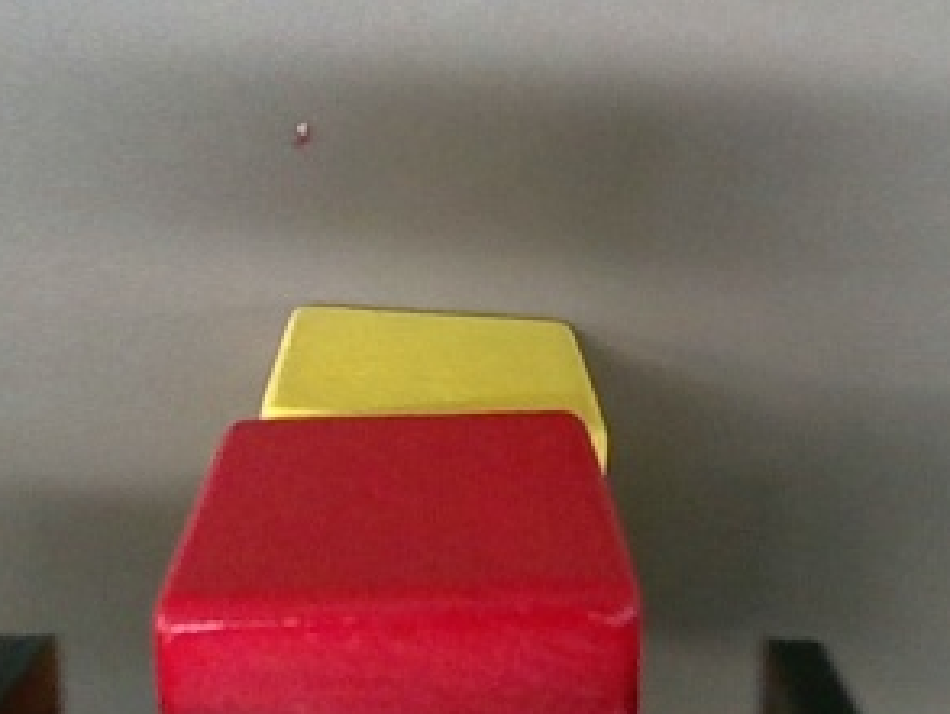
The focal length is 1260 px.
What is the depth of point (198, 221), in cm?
21.1
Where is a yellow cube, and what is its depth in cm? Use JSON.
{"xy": [428, 369], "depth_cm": 19.3}
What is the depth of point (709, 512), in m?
0.228
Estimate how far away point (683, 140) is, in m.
0.212
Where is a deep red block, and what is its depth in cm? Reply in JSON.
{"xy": [399, 705], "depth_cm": 12.2}
